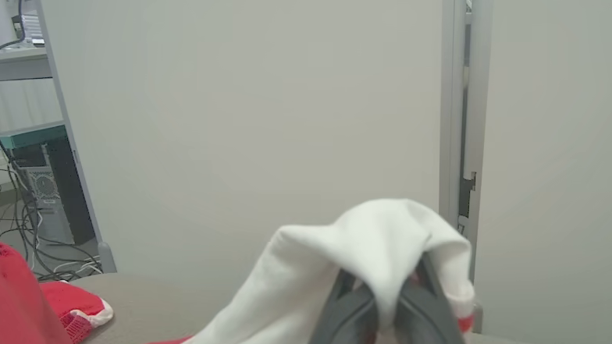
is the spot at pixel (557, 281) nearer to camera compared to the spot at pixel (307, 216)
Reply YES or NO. YES
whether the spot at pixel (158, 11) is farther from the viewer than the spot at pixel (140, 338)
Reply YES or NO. YES
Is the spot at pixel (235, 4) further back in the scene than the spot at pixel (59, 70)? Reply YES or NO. NO
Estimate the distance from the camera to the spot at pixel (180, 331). Approx. 50.0 cm
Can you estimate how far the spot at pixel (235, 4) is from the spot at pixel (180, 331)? Approx. 56.6 cm
